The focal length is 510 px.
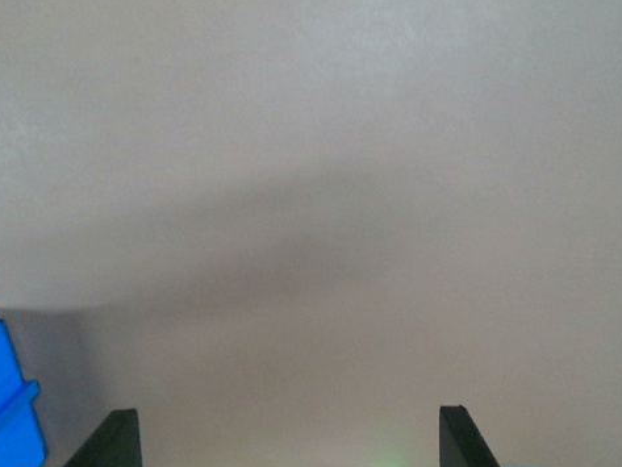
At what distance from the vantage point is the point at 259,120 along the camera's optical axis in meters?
0.63

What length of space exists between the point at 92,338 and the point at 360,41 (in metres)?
0.54

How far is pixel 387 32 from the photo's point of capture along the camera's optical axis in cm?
59.5

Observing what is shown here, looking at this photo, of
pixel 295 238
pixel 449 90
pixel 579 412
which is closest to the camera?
pixel 449 90

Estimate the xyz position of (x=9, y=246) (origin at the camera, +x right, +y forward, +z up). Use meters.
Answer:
(-0.403, 0.687, -0.018)

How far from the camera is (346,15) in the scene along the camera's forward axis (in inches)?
23.29

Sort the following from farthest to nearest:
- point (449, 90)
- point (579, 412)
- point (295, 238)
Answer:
point (579, 412) > point (295, 238) > point (449, 90)

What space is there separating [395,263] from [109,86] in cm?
42.2

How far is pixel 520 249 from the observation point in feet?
2.16

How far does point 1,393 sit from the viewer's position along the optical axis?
68.2 cm

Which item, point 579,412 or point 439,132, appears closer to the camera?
point 439,132

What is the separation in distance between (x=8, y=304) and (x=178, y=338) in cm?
23.8

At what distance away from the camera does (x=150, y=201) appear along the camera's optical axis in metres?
0.66

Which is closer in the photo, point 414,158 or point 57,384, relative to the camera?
point 414,158

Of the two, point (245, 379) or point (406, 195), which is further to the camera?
point (245, 379)

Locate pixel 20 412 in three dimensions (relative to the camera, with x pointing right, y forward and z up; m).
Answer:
(-0.398, 0.704, -0.245)

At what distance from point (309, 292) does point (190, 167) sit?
22.5 cm

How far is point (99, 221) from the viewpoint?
67.2cm

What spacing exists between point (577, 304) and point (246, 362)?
460 mm

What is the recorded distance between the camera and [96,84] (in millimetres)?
625

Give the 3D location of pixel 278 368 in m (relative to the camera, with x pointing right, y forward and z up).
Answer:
(-0.046, 0.719, -0.190)

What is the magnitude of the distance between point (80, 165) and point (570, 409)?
749mm

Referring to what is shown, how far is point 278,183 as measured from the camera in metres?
0.65
